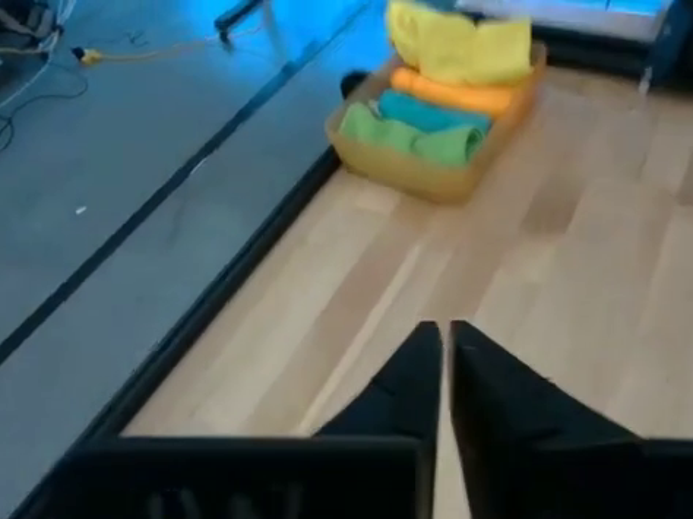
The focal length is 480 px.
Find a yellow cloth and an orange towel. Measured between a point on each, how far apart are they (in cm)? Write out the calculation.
Yellow cloth: at (461, 51), depth ≈ 60.2 cm
Orange towel: at (487, 101), depth ≈ 58.4 cm
Offset across the image ≈ 7.6 cm
Depth offset = 60.2 - 58.4 = 1.8 cm
Straight-line distance = sqrt(offset across the image^2 + depth offset^2) = sqrt(7.6^2 + 1.8^2) = 7.8 cm
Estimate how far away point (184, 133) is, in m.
2.157
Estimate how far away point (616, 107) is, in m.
0.613
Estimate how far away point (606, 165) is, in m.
0.554
